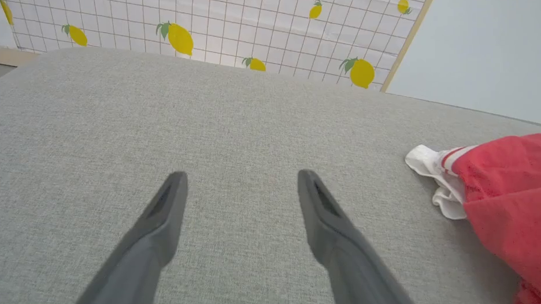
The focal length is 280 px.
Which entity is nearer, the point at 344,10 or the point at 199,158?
the point at 199,158

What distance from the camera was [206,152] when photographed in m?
0.247

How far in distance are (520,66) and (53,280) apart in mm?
1522

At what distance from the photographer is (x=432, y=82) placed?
3.904ft

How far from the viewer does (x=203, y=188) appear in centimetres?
21.5

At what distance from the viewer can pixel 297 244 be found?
19.9 cm

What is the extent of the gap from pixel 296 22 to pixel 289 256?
2.624 feet

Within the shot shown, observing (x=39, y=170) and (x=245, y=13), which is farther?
(x=245, y=13)

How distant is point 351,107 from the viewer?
1.243 feet

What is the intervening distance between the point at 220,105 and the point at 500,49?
1237 mm

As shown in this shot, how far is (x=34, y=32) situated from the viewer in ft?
2.676

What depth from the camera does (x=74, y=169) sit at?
7.98 inches

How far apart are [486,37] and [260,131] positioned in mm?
1172

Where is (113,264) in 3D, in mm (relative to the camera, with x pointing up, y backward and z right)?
(-27, -63, -38)

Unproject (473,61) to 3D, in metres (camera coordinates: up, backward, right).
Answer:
(0.338, -1.137, 0.752)

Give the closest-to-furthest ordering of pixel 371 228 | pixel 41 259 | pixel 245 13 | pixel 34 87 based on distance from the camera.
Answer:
pixel 41 259, pixel 371 228, pixel 34 87, pixel 245 13

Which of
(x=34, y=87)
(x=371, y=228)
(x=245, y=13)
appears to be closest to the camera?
(x=371, y=228)

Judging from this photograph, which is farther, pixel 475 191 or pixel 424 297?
pixel 475 191

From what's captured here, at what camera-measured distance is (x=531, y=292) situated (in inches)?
7.43

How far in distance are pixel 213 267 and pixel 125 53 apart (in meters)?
0.364

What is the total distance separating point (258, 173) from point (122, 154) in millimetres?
117

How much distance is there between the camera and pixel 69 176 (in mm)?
197

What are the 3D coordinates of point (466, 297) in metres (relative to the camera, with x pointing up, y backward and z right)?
(-0.099, -0.201, 0.132)
